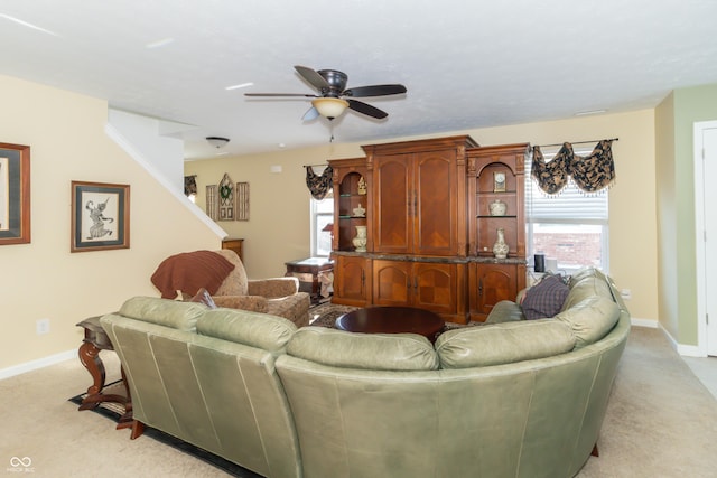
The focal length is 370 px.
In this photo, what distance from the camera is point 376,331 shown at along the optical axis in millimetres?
2945

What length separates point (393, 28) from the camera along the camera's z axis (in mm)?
2395

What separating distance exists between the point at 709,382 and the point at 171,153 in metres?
6.12

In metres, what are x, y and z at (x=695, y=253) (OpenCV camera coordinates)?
(3.20, 0.14, 3.54)

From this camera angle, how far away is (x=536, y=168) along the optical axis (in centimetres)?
479

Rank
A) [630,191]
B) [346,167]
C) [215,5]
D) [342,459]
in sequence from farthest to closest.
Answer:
1. [346,167]
2. [630,191]
3. [215,5]
4. [342,459]

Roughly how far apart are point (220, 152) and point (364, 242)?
133 inches

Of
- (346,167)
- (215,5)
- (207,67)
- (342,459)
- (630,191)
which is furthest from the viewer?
(346,167)

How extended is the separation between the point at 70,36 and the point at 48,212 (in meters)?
1.74

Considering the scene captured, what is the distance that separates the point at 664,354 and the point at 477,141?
10.5 feet

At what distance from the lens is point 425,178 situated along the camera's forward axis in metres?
4.82

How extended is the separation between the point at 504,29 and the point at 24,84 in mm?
3971

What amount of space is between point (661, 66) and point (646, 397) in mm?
2599

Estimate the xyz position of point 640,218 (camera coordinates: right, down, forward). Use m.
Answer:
(3.31, -0.24, 4.38)

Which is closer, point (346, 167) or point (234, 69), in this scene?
point (234, 69)

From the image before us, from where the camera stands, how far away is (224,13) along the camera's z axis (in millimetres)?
2219

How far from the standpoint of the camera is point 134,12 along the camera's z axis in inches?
86.7

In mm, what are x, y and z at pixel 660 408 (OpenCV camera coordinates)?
(2074, 1162, 2559)

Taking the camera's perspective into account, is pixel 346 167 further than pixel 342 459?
Yes

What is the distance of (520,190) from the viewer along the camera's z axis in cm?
452

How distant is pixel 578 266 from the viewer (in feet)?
15.6

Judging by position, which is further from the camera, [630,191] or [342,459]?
[630,191]

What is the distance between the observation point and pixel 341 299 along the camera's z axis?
5441 millimetres
